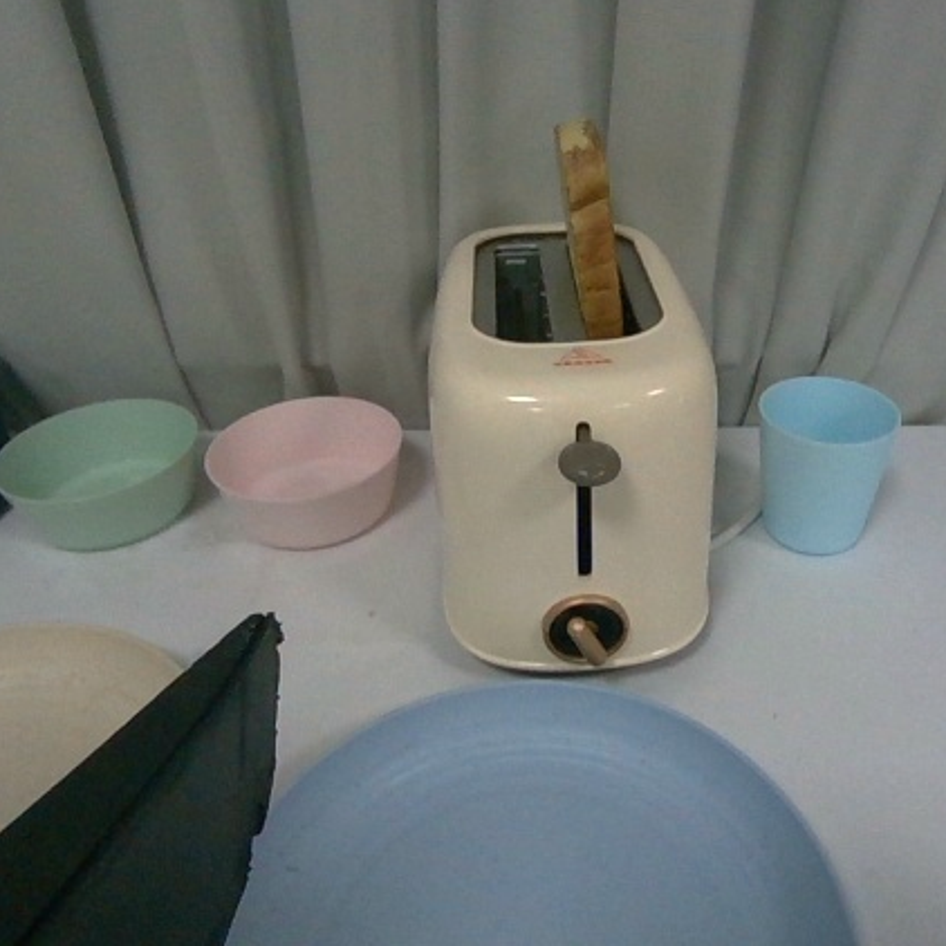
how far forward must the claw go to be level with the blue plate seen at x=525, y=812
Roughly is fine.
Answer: 16 cm
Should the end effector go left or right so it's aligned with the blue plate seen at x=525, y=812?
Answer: left
